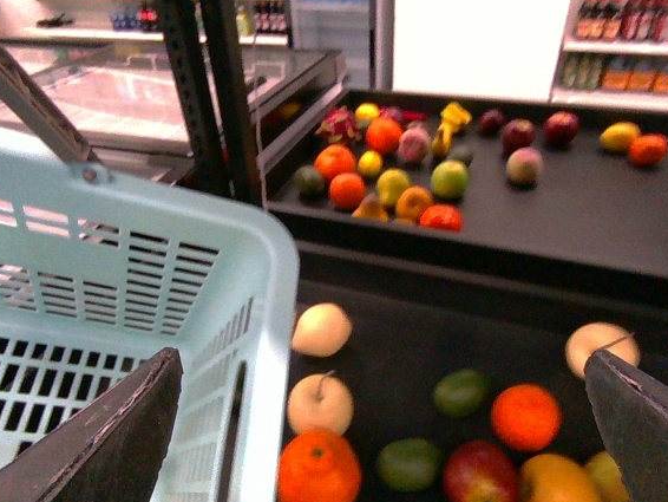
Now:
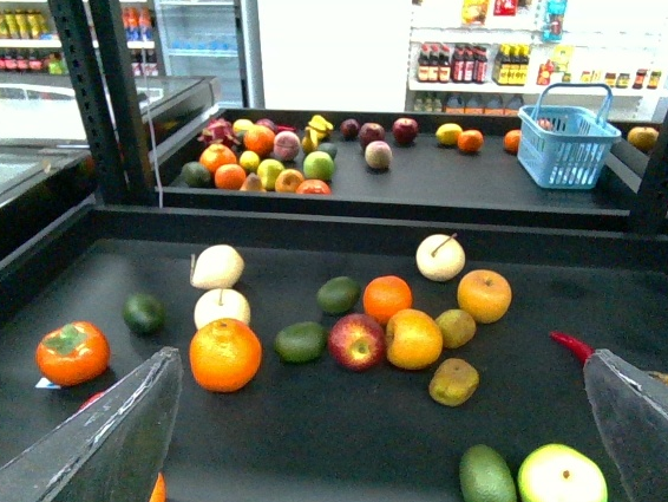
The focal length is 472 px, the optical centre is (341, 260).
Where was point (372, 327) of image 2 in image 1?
[503, 475]
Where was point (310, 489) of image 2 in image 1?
out of view
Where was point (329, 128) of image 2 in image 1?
[466, 120]
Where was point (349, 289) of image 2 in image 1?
[477, 391]
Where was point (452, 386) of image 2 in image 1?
out of view
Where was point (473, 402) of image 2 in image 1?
out of view
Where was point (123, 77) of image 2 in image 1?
[236, 97]
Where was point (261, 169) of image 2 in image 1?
[382, 180]
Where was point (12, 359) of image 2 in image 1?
hidden
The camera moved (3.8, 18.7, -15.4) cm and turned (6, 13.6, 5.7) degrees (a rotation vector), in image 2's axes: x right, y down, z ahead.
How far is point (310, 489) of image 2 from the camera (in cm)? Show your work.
Same point in image 1: out of view, so can't triangulate
Estimated depth ≈ 53.3 cm
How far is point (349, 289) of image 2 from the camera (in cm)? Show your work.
Same point in image 1: (477, 391)
Lens distortion: small
Corrected for the turn = (477, 391) rotated by (-6, -13.6, -5.7) degrees = (378, 431)
Parallax in y = 431 − 289 = 142 px
Pixels from centre = 431 − 260 = 171 px
Depth = (focal length × move down − pixels from centre × move ahead) / parallax = (472 × 18.7 − 171 × (-15.4)) / 142 = (8826.4 − (-2633.4)) / 142 = 11459.8 / 142 = 80.7 cm
